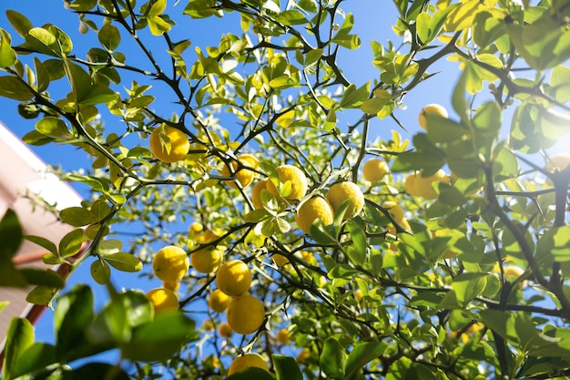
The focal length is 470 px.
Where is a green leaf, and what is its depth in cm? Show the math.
Pixel: (73, 322)
Edges: (65, 360), (80, 284)
Apparent size = sqrt((80 - 65)**2 + (360 - 284)**2) = 77 px
Real size ~ 4.0 cm
Depth = focal length * real size / apparent size = 470 * 4.0 / 77 = 24.4 cm
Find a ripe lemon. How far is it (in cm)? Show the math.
Pixel: (245, 313)
Edges: (243, 334), (248, 294)
Apparent size = sqrt((248 - 243)**2 + (334 - 294)**2) = 40 px
Real size ~ 4.6 cm
Depth = focal length * real size / apparent size = 470 * 4.6 / 40 = 54.0 cm
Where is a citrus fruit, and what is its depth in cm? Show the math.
Pixel: (168, 144)
Edges: (149, 138), (188, 149)
Apparent size = sqrt((188 - 149)**2 + (149 - 138)**2) = 41 px
Real size ~ 4.3 cm
Depth = focal length * real size / apparent size = 470 * 4.3 / 41 = 49.3 cm
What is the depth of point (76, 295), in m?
0.243
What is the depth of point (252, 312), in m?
0.530
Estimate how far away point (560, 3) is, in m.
0.293
